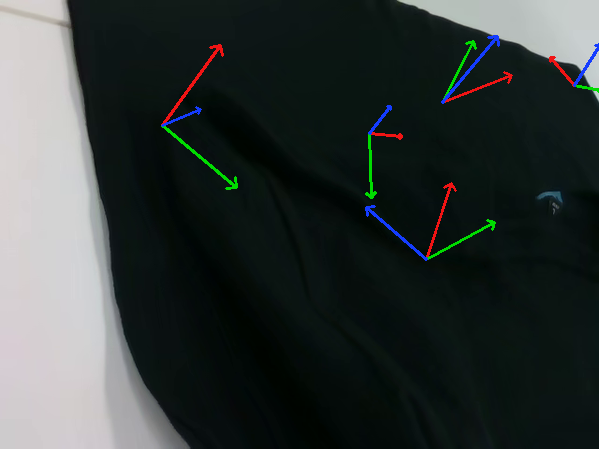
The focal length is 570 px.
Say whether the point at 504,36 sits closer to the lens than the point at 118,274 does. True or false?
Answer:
False.
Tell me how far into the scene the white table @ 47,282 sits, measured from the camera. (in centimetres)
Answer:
20.0
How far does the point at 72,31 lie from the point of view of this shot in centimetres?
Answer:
27.6
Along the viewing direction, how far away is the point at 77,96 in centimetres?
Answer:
25.5
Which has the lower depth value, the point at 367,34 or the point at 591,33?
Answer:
point at 367,34
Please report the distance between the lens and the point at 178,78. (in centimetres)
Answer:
29.4
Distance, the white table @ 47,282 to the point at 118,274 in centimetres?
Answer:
2.5
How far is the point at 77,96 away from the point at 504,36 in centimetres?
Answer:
44.6
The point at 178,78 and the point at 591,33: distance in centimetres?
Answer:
63.9
